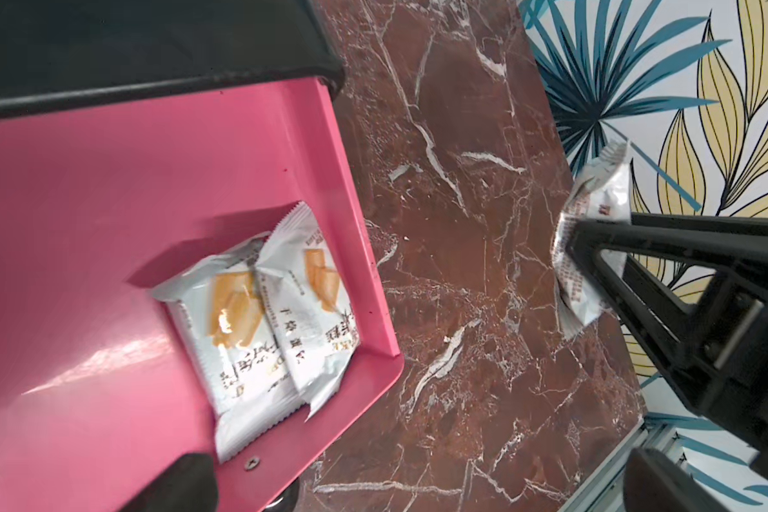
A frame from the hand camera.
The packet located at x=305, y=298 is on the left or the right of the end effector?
left
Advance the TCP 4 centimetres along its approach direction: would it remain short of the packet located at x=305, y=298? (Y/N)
Y
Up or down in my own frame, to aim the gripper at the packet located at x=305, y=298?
down
